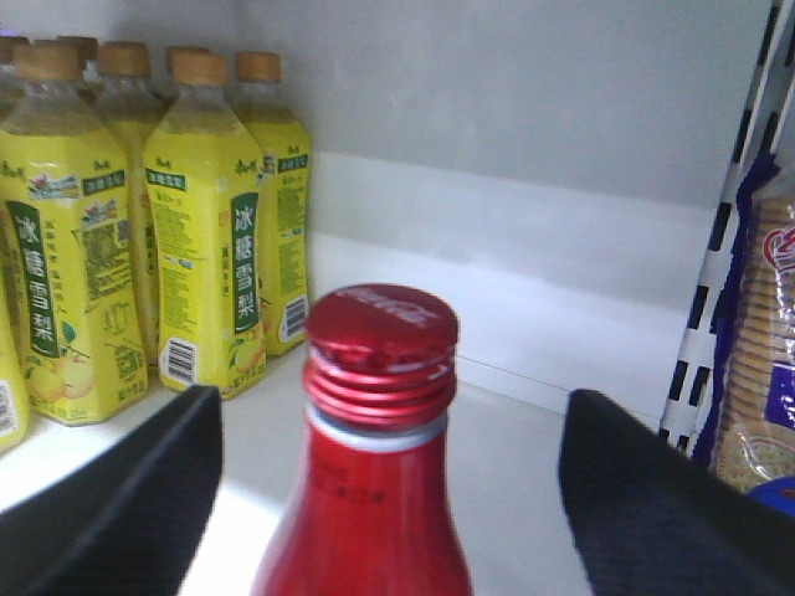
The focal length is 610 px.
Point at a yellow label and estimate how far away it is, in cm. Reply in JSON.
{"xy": [62, 183], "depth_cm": 31.9}
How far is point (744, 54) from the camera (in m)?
0.309
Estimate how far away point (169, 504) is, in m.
0.083
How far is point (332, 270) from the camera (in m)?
0.470
